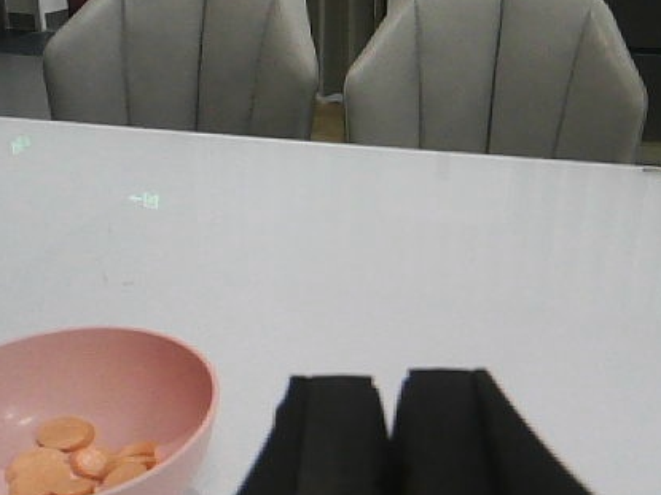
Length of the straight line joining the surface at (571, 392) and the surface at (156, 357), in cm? About 24.0 cm.
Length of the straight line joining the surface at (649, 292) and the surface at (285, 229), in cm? About 29.9 cm.
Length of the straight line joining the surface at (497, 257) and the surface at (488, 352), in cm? About 14.9 cm.
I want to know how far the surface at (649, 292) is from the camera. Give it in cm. It's roughly 58.6 cm from the lens.
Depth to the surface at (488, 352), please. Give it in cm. 50.5 cm, roughly.
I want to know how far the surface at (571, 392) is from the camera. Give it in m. The depth is 0.465 m.
